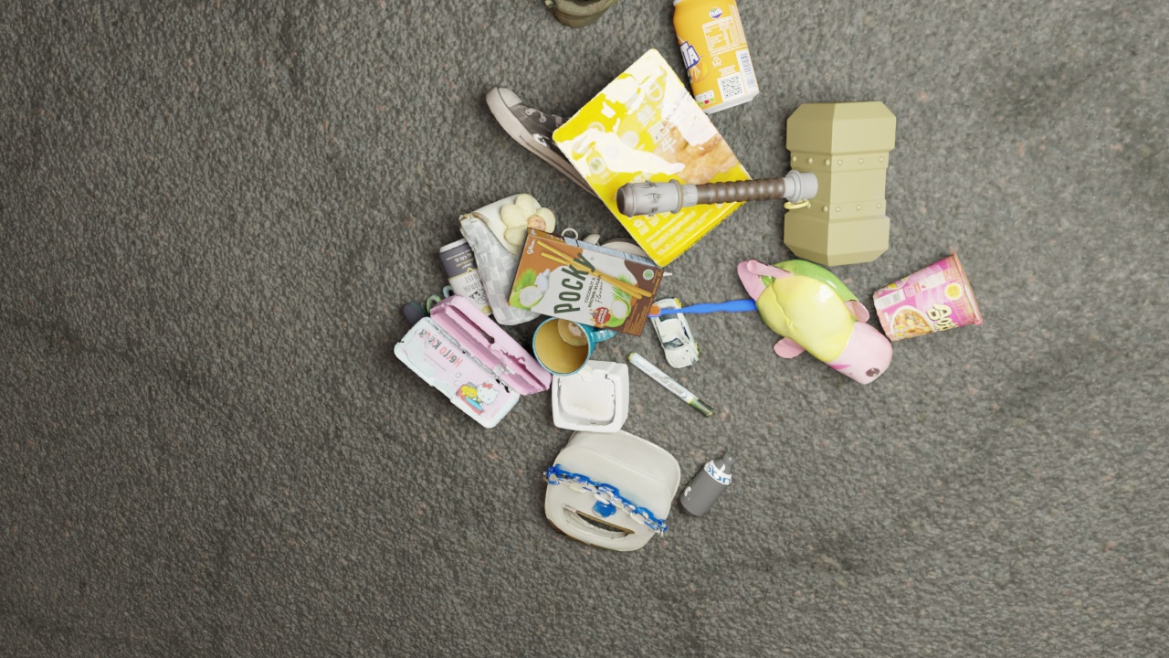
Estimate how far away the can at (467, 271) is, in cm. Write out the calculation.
Edge pixels: (457, 240), (485, 315)
Real span ≈ 11.7 cm
Span in the image = √((485 − 457)² + (315 − 240)²) = 80 px
Focal length ≈ 840 px
Depth = focal length × real span / span in the image = 840 × 11.7 / 80 = 122.8 cm
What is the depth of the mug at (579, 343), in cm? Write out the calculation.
Edge pixels: (533, 334), (616, 334)
Real span ≈ 11.7 cm
Span in the image = 616 − 533 = 83 px
Depth = focal length × real span / span in the image = 840 × 11.7 / 83 = 118.4 cm
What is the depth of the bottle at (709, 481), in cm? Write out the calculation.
Edge pixels: (730, 456), (685, 512)
Real span ≈ 10.5 cm
Span in the image = √((730 − 685)² + (512 − 456)²) = 72 px
Depth = focal length × real span / span in the image = 840 × 10.5 / 72 = 122.5 cm
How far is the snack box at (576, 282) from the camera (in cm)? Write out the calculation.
Edge pixels: (517, 266), (653, 301)
Real span ≈ 18.6 cm
Span in the image = √((653 − 517)² + (301 − 266)²) = 140 px
Depth = focal length × real span / span in the image = 840 × 18.6 / 140 = 111.6 cm
